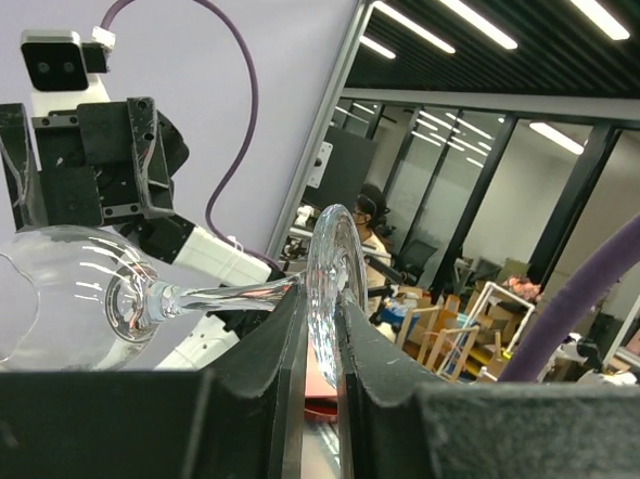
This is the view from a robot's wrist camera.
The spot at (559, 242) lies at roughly 4245 millimeters from the camera.
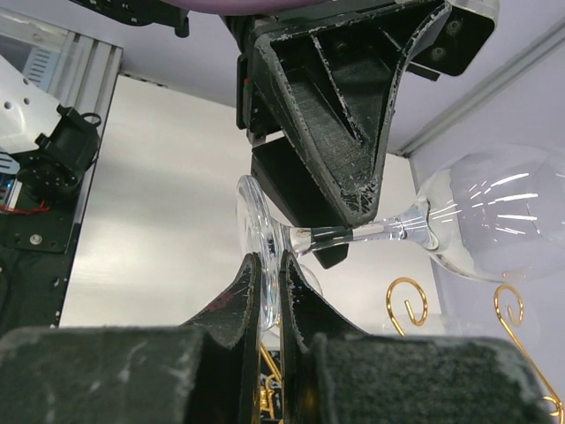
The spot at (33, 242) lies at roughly 453 millimeters from the camera.
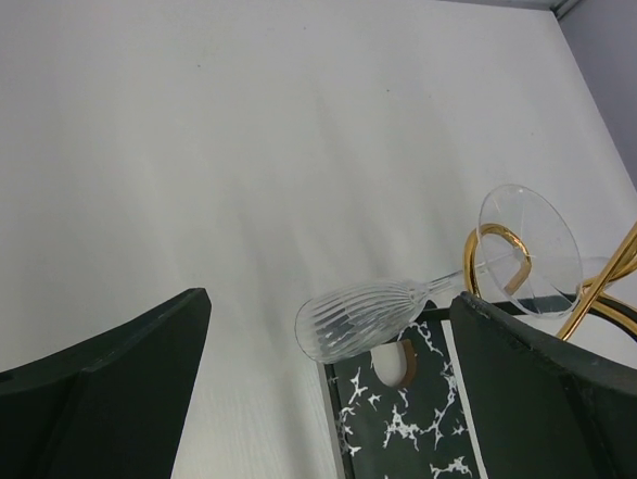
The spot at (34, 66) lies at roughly 412 millimeters from the camera.
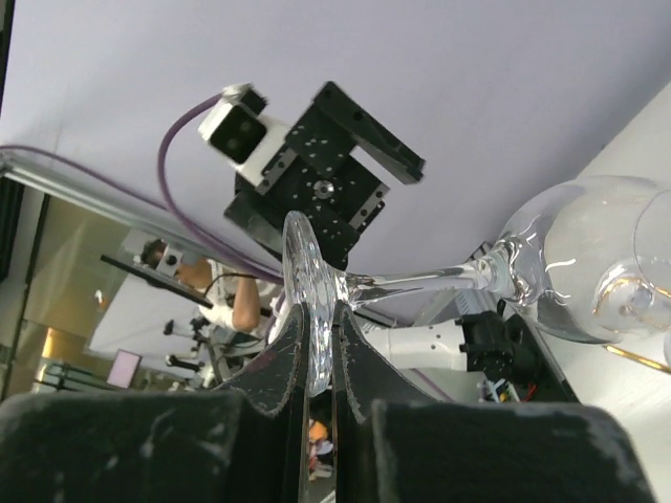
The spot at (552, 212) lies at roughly 171 millimeters from the camera.
